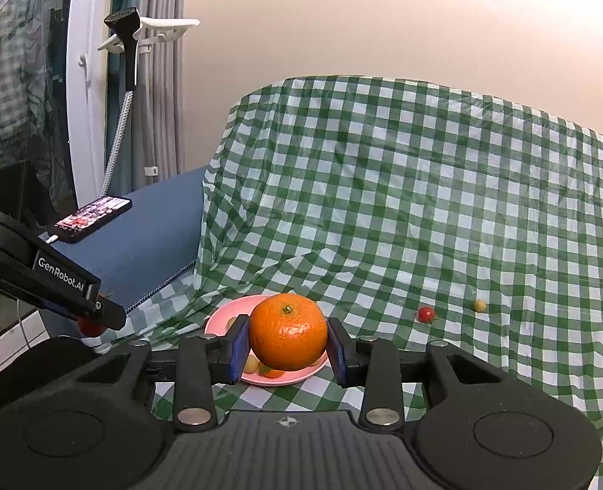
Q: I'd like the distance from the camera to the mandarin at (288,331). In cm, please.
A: 12 cm
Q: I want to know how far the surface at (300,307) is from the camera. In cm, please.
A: 13 cm
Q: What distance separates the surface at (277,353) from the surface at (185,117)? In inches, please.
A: 50 in
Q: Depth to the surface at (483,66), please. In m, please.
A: 0.73 m
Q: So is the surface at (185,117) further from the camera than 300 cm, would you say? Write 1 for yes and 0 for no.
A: 0
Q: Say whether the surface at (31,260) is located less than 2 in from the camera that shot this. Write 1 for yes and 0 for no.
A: 0
